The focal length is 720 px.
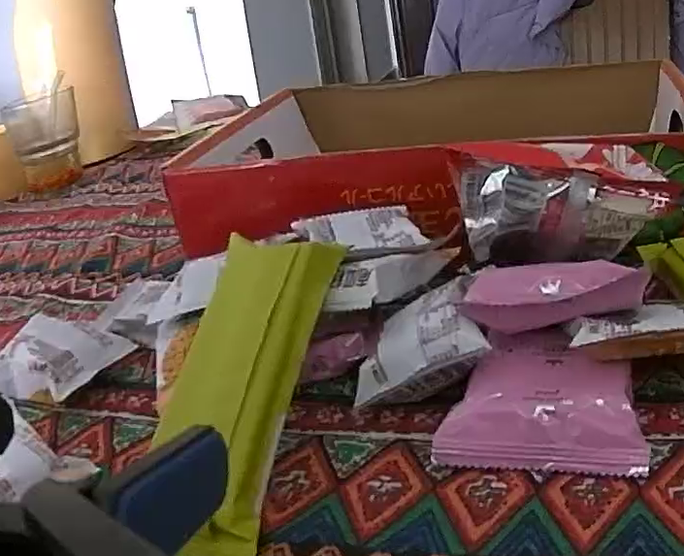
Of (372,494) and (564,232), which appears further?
(564,232)

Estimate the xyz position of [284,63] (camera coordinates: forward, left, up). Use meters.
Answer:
(3.307, 0.290, 1.004)

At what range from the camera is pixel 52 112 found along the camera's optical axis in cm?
71.7

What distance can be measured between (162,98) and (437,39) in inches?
81.43

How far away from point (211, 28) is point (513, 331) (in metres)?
2.946

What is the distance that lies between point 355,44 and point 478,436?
419.1cm

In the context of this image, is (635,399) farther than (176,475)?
Yes

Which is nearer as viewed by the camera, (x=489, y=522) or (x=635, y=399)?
(x=489, y=522)

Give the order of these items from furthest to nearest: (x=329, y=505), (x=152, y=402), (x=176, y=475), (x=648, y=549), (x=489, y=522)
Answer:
1. (x=152, y=402)
2. (x=329, y=505)
3. (x=489, y=522)
4. (x=648, y=549)
5. (x=176, y=475)

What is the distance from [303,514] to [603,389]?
118mm

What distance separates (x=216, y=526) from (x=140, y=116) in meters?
3.214

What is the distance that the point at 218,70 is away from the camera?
9.891 feet

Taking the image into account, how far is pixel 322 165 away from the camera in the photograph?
0.405 metres

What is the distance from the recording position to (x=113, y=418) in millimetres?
327

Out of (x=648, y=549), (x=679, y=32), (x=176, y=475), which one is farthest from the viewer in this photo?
(x=679, y=32)

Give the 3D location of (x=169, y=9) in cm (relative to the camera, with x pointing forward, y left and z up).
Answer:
(294.7, 78.7, 115.4)

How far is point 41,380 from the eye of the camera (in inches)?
13.19

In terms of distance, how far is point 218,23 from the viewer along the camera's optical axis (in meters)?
2.921

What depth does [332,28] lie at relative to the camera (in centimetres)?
407.6

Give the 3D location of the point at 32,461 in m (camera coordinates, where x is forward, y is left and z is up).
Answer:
(0.277, 0.132, -0.076)

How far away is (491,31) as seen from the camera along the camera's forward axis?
1287 millimetres

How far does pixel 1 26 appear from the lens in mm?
3209

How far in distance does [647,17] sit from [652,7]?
0.075 feet
